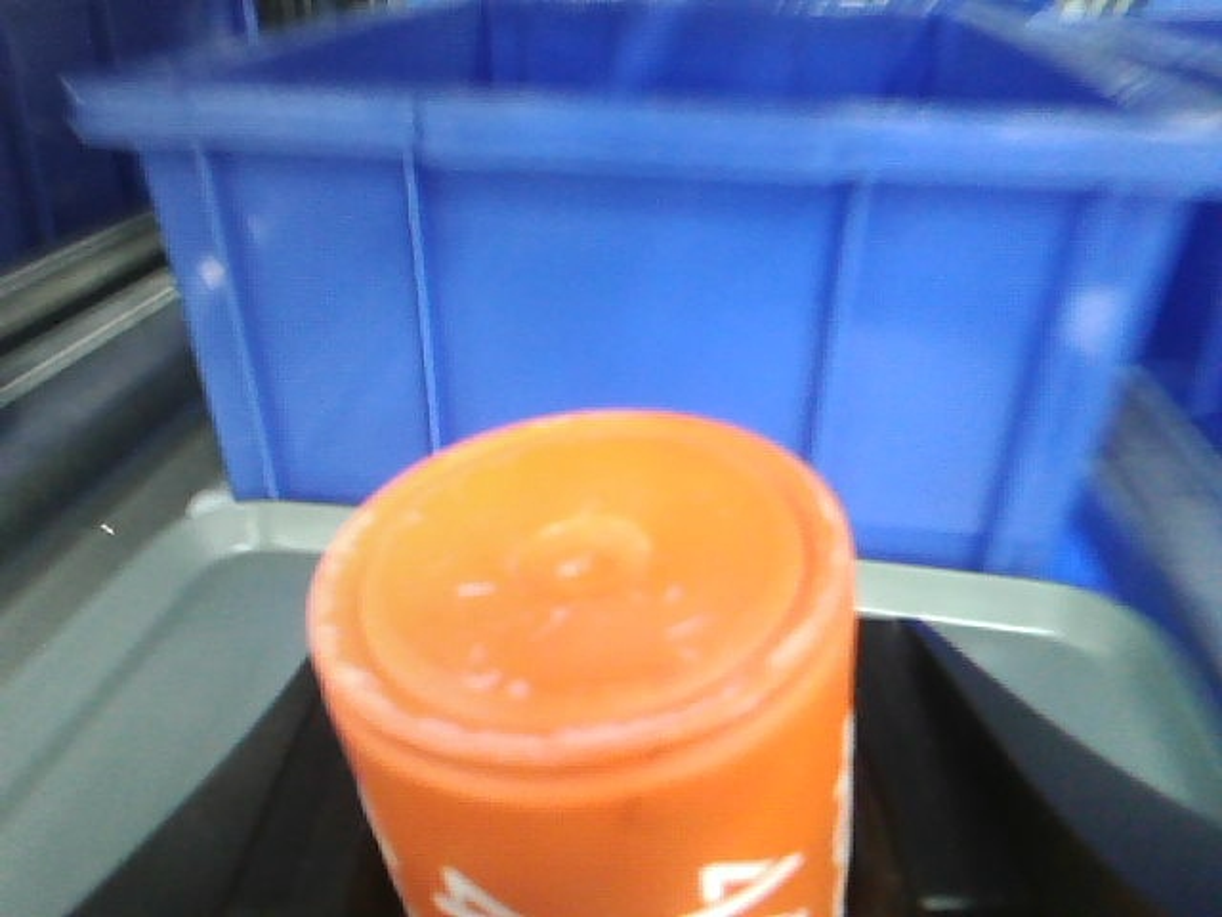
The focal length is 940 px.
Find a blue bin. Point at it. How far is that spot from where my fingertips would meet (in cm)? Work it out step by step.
Where the fingertips would meet: at (612, 661), depth ≈ 12.0 cm
Blue bin: at (875, 239), depth ≈ 28.3 cm
Ahead = object depth − fingertip depth = 28.3 − 12.0 = 16.3 cm
Right of the fingertips ≈ 7.8 cm
Down from the fingertips ≈ -8.5 cm
Distance = √(ahead² + right² + down²) = √(16.3² + 7.8² + (-8.5)²) = 20.0 cm
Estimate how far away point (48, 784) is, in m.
0.270
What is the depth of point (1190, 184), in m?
0.261
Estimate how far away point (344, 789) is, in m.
0.082
